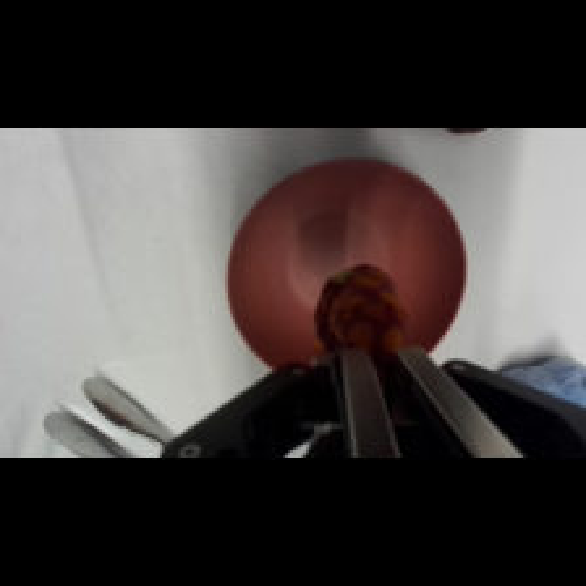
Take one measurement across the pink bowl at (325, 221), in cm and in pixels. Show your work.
Physical span ≈ 16.7 cm
Edges: (229, 272), (463, 248)
Apparent span = sqrt((463 - 229)^2 + (272 - 248)^2) = 235 px
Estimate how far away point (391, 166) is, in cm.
20.2
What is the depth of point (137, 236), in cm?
27.5
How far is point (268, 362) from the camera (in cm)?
24.6
